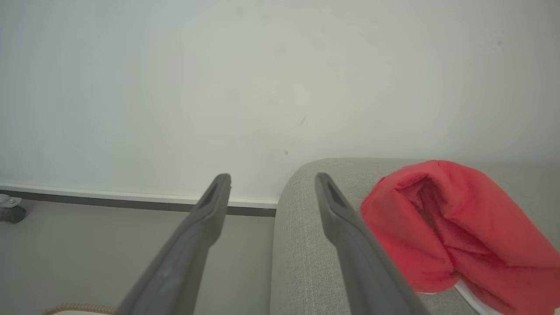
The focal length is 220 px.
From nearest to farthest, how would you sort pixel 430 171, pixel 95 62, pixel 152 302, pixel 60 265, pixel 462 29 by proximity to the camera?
pixel 152 302 < pixel 430 171 < pixel 462 29 < pixel 95 62 < pixel 60 265

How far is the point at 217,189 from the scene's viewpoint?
0.327ft

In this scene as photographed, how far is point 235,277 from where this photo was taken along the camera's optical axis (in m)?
0.540

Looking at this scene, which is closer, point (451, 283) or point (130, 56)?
point (451, 283)

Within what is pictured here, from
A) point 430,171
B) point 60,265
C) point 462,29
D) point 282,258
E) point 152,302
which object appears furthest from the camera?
point 60,265

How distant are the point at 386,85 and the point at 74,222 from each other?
0.951 metres

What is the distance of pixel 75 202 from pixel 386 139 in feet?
3.198

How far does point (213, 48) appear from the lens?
0.417 meters

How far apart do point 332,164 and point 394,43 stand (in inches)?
10.22

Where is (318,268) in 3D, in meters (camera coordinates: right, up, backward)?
(0.043, -0.107, -0.239)

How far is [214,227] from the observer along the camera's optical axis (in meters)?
0.090

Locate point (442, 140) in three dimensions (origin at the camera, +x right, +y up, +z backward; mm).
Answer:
(387, 81, -498)

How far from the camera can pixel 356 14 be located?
37.1 centimetres

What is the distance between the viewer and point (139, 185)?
635 mm

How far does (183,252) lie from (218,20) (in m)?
0.455

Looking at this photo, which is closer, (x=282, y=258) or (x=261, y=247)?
(x=282, y=258)

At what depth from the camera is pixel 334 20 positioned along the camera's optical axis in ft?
1.243

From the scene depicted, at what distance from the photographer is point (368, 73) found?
0.427m

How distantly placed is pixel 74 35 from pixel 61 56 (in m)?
0.065

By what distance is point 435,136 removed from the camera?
49.4 cm

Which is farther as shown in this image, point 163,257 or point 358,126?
point 358,126

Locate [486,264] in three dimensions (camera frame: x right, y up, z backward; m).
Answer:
(0.184, -0.081, -0.181)

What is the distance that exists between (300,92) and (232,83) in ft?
0.478
